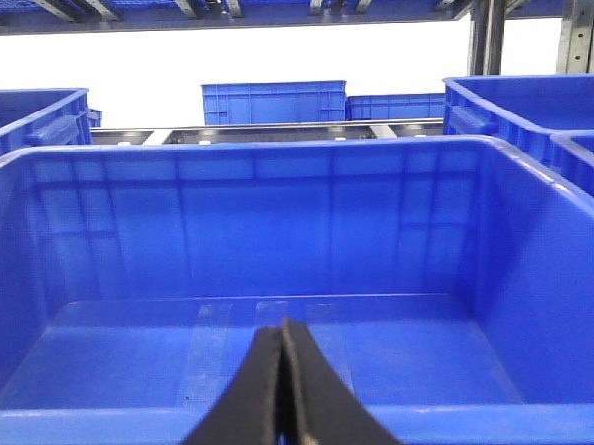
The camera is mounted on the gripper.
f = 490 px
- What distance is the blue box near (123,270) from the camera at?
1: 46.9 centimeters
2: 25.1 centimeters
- 1: 46.9 centimeters
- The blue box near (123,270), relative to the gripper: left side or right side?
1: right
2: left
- 2: left
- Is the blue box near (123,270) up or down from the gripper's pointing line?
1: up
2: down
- 2: down
